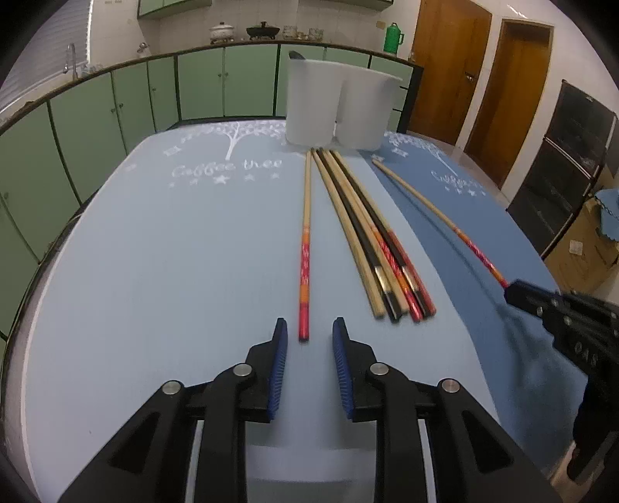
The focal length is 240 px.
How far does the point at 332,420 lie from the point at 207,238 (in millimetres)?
151

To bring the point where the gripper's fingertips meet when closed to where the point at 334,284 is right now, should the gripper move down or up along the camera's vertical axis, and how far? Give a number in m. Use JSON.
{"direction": "up", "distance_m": 0.021}

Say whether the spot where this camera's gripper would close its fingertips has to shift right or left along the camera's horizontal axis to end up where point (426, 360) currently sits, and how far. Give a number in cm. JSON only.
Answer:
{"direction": "right", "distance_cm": 7.3}

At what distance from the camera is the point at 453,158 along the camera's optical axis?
6.304ft

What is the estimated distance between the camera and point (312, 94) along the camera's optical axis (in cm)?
24.1

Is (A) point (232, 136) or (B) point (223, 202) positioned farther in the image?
(A) point (232, 136)

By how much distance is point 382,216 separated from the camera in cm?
20.5

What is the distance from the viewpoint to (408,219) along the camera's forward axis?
0.704 feet

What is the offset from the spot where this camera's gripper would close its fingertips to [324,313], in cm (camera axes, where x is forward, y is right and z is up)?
(1.2, 0.9, 0.4)

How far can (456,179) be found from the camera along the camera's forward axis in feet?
1.00

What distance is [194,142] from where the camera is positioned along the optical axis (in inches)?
11.27

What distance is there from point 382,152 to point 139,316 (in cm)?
35.6

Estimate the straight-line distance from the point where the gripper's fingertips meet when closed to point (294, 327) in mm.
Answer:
10

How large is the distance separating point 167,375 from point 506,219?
1.395 ft

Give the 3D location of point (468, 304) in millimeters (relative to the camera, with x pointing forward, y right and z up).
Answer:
(156, 126, -33)

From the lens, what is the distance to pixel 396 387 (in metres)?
0.07

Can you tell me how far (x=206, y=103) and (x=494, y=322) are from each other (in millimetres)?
2375

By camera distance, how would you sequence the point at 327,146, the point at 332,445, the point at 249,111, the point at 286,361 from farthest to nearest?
the point at 249,111 > the point at 327,146 > the point at 286,361 > the point at 332,445

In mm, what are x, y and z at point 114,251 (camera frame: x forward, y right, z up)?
(151, -166, 10)

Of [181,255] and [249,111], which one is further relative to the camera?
[249,111]

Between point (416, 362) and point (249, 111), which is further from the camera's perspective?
point (249, 111)

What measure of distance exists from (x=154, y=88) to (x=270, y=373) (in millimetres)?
2138

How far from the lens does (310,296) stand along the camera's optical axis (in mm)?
149

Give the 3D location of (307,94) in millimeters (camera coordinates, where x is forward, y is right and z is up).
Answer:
(240, -3, 209)

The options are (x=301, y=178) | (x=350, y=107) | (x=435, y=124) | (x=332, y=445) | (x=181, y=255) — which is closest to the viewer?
(x=332, y=445)

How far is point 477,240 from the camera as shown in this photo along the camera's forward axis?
0.21 metres
